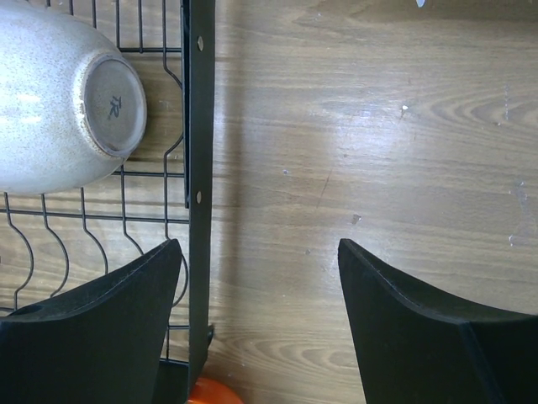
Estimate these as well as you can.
quick one: in the image, would the dish rack at <189, 17> go down or up to get to the speckled off-white bowl at <73, 111>?
Answer:
down
Moving the dish rack at <189, 17> toward the speckled off-white bowl at <73, 111>: is that a move to the left or to the right in this view?
Answer:
left
